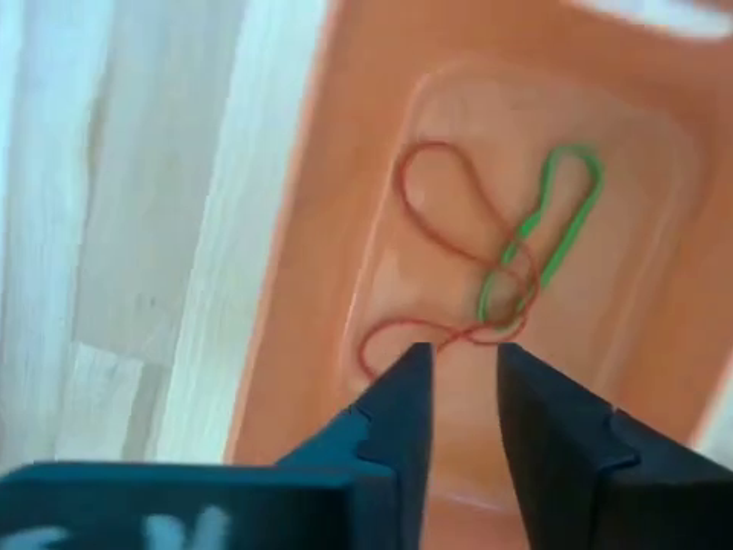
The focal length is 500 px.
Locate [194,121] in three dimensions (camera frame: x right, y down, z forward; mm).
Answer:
(-67, -60, 201)

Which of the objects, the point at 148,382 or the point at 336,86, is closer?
the point at 336,86

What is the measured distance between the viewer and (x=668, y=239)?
18.3 centimetres

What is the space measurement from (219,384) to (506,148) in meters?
0.16

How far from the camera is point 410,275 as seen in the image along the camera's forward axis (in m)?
0.20

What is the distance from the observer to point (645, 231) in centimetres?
18.5

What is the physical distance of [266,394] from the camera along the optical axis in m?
0.16

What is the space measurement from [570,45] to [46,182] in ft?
0.70

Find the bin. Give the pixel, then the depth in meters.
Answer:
[429,284], 0.200 meters

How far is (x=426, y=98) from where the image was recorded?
0.610ft

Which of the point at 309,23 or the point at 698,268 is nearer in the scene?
the point at 698,268

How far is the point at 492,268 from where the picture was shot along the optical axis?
7.68 inches

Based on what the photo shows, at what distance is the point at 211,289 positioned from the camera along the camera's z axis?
0.21 m

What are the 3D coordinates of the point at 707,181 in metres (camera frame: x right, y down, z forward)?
(0.126, -0.035, 0.172)

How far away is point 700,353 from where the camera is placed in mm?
156

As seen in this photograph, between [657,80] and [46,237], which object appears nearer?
[657,80]

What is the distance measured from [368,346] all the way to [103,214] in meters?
0.12

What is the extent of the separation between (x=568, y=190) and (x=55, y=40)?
0.680 ft
